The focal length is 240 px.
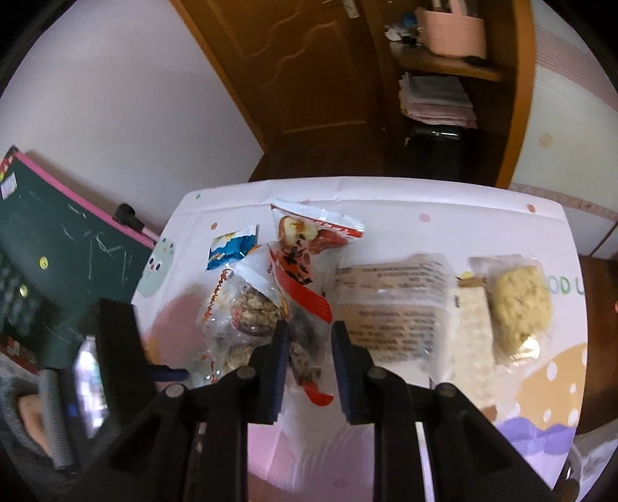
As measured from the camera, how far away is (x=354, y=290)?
18.0 cm

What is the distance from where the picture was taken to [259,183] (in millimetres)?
356

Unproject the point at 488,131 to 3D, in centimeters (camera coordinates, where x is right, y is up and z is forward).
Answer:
(56.9, 42.8, 49.6)

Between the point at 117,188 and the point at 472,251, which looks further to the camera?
the point at 117,188

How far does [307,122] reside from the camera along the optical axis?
4.009ft

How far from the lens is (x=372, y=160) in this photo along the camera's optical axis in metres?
1.211

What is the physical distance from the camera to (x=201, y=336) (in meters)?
0.257

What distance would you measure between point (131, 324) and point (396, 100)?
4.244ft

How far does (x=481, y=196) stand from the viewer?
219 mm

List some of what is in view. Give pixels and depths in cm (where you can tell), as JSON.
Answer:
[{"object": "clear printed wrapper", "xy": [390, 305]}, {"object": "blue packet", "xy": [232, 251], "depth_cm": 28.2}]

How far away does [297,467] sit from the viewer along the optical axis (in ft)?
0.518

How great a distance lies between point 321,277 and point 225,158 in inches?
49.06

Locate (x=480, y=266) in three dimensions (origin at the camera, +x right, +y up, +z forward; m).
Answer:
(0.168, 0.000, 0.188)

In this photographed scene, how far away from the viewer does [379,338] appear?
15.8 cm

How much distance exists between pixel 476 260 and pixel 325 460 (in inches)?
9.27

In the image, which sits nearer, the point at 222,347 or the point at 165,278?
the point at 222,347

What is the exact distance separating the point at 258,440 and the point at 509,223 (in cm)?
35.1

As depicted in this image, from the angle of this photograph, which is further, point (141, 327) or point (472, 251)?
point (141, 327)
